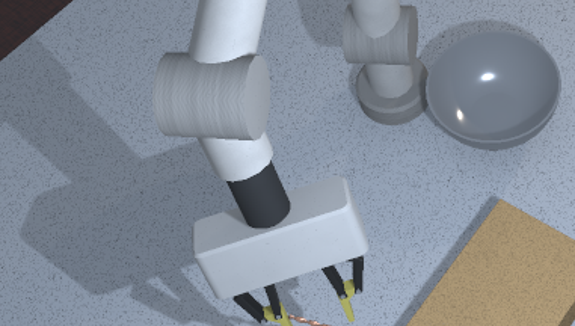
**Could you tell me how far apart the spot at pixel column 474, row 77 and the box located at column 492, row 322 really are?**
~0.34 m

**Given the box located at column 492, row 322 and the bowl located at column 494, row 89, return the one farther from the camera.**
the bowl

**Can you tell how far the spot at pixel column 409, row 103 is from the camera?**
~1.34 m

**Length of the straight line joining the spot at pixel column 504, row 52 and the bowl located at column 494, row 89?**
~0.05 m

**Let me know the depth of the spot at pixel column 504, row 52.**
~1.34 m

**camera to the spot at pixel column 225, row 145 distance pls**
~0.92 m

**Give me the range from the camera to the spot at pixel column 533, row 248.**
~1.18 m

